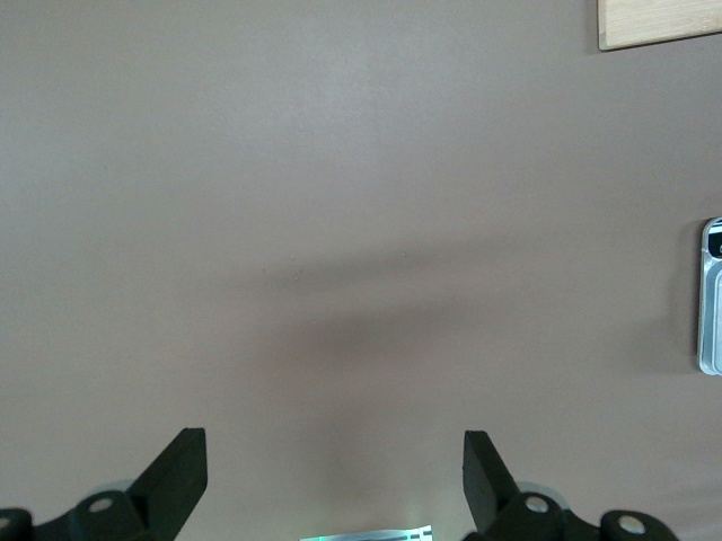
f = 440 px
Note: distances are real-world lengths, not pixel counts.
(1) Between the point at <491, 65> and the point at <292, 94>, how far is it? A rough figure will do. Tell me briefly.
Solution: Close to 22 centimeters.
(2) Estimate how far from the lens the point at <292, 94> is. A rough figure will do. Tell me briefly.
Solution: Roughly 48 centimeters from the viewpoint.
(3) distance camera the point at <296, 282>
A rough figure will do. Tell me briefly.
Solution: Approximately 53 centimeters.
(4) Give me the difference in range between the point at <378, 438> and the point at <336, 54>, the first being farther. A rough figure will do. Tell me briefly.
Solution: 12 centimeters more distance.
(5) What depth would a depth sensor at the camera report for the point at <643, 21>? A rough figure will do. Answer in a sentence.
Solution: It's about 46 centimeters away.
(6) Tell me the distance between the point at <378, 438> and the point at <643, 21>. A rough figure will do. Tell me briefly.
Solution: Straight line: 58 centimeters.
